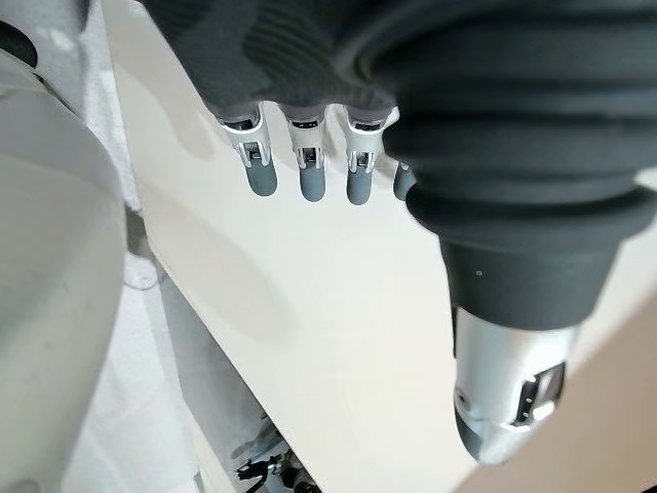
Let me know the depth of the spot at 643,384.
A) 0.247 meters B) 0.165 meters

B

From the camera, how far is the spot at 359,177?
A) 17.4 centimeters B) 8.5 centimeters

A

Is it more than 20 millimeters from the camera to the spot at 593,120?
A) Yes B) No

A

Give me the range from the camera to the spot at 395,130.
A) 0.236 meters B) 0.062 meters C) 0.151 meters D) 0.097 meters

B

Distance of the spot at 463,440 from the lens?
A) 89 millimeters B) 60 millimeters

A

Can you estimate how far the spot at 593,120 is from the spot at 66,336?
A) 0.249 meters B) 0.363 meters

A

